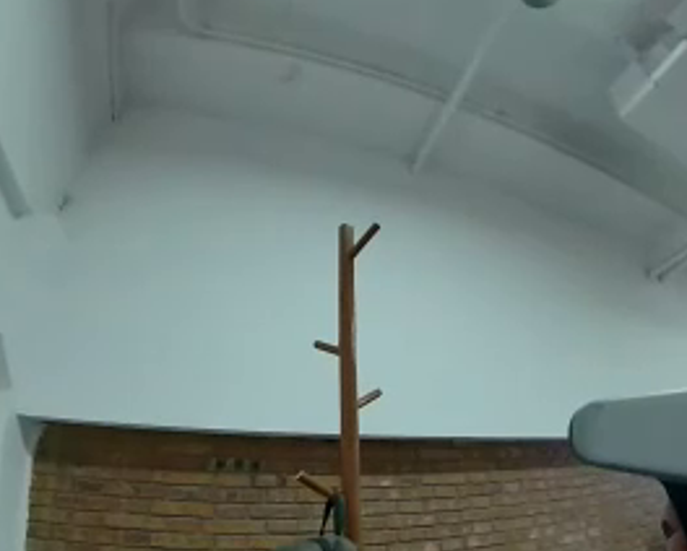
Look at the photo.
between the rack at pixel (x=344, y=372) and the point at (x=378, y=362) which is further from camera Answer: point at (x=378, y=362)
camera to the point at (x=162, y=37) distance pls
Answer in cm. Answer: 184
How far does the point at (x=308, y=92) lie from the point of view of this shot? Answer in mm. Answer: 2118
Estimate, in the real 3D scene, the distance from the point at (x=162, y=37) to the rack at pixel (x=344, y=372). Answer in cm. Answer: 200
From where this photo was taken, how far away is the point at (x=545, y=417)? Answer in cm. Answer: 172
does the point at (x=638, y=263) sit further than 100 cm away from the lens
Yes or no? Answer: yes
